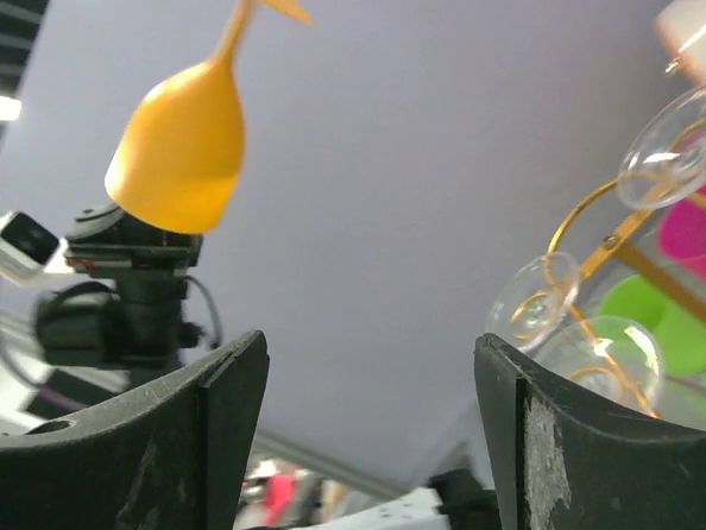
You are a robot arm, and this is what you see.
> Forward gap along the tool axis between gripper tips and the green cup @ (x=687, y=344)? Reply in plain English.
Along the gripper's pointing direction, the green cup @ (x=687, y=344) lies ahead of the fingertips by 15.1 centimeters.
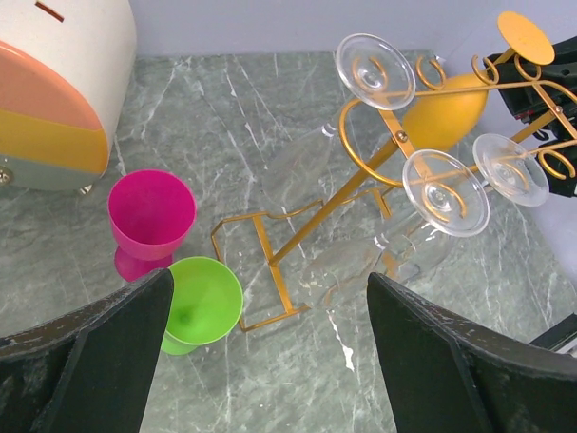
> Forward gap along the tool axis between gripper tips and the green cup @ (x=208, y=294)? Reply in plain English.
Along the gripper's pointing direction, the green cup @ (x=208, y=294) lies ahead of the fingertips by 13.2 centimeters.
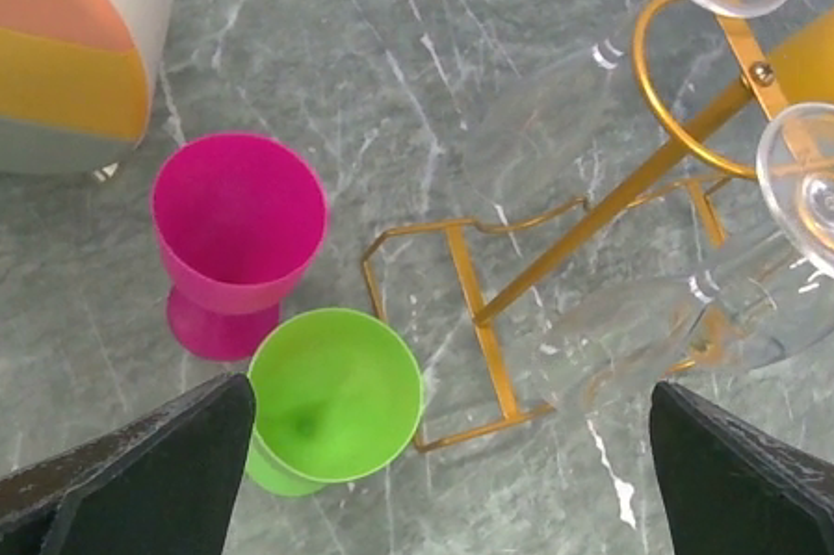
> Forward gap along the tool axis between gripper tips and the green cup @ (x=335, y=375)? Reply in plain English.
Along the gripper's pointing direction, the green cup @ (x=335, y=375) lies ahead of the fingertips by 15.3 centimeters.
